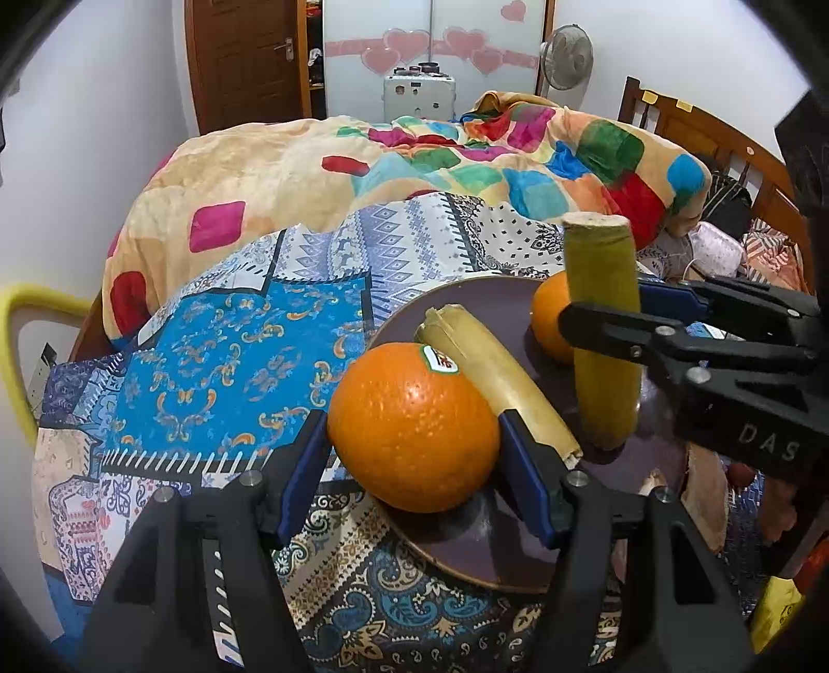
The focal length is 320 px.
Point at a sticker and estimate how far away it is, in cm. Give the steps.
Pixel: (439, 363)
Endpoints: (423, 354), (457, 372)
Size in pixels = sqrt((457 - 423)^2 + (372 - 354)^2) = 38 px
Actual size: about 1.3 cm
Depth = focal length * actual size / size in pixels = 320 * 1.3 / 38 = 10.9 cm
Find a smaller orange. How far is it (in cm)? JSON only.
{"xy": [551, 297], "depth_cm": 17.3}
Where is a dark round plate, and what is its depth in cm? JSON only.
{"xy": [479, 540], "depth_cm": 11.3}
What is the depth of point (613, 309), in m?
0.10
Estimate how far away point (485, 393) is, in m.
0.14
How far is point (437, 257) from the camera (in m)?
0.34
